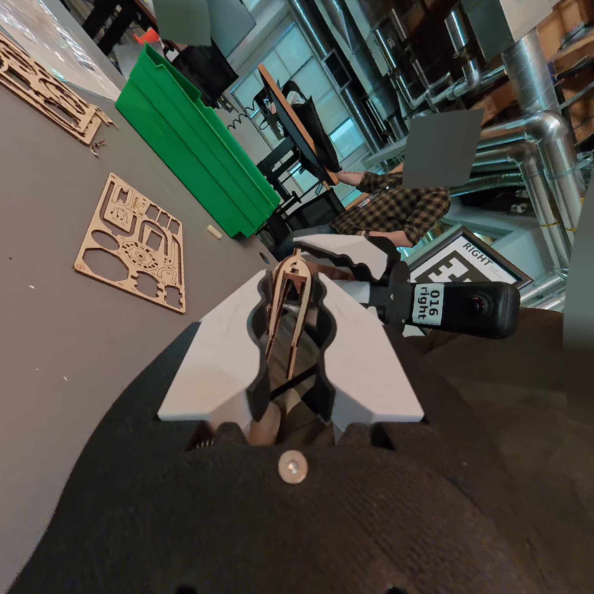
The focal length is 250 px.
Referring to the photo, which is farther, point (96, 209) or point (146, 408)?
point (96, 209)

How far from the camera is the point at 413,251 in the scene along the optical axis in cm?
412.2

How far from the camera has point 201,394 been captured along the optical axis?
0.223 feet

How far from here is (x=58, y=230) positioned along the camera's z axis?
18.6cm

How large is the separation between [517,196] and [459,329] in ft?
12.80

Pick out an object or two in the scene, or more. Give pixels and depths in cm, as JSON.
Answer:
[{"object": "punched-out wooden sheet", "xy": [135, 244], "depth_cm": 24.1}, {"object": "grey table", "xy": [48, 321], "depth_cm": 14.6}, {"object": "green bin", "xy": [192, 141], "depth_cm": 40.2}, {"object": "plaid shirt", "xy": [395, 205], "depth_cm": 136.2}]

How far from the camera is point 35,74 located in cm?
26.8

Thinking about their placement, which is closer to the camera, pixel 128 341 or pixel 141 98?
pixel 128 341

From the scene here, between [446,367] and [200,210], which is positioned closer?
[446,367]

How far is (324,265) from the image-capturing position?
0.23 m

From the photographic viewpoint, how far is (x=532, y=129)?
1.88m

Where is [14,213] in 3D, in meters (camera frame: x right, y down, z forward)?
(-0.188, -0.055, 0.166)

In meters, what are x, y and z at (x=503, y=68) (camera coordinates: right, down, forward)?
(1.761, -1.953, 2.128)

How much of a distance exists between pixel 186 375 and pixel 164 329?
0.532 feet

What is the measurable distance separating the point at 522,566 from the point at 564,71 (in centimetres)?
336.2

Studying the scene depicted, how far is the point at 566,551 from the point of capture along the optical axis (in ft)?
0.46

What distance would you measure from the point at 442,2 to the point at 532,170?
2.21 m

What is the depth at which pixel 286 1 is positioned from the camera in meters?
4.84
